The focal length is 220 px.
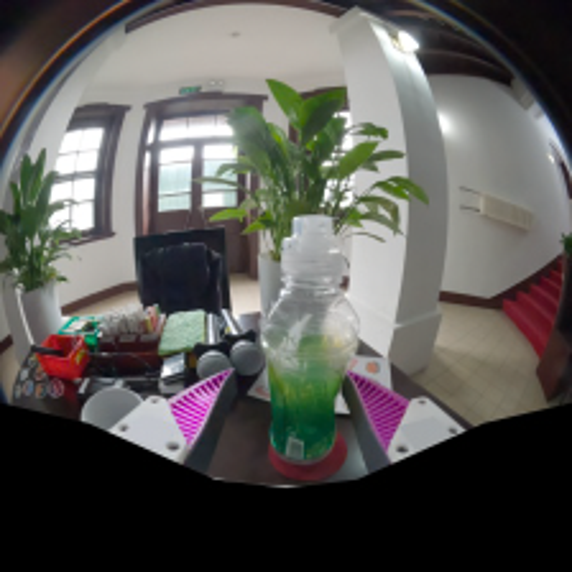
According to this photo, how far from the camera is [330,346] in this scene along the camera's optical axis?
0.110 metres

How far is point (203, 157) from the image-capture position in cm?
290.5

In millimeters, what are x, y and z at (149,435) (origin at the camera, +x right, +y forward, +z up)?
(-54, 58, -59)

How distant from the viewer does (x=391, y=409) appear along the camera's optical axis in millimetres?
87

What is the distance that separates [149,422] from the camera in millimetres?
66

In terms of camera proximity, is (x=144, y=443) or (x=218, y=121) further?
(x=218, y=121)

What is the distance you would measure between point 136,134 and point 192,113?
987 mm

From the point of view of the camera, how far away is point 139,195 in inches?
102.96

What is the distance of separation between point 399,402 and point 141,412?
12.5 centimetres

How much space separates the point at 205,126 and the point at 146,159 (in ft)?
3.552

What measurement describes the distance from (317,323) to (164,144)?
12.795 ft

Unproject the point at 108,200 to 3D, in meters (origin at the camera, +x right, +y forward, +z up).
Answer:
(-2.682, 2.312, 1.264)

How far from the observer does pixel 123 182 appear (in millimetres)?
2431

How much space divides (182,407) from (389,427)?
0.321 feet

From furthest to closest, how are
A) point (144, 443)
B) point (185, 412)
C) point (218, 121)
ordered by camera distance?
point (218, 121), point (185, 412), point (144, 443)

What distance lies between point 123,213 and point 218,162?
169.9 centimetres

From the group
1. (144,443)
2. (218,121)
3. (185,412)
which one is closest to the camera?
(144,443)

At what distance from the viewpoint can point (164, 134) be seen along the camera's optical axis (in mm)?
2534

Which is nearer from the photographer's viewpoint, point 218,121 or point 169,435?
point 169,435

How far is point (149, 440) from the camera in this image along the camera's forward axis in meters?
0.055

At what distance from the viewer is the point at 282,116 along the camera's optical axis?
283.4cm

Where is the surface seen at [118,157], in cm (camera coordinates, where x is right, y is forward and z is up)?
(-264.4, 222.6, 200.2)
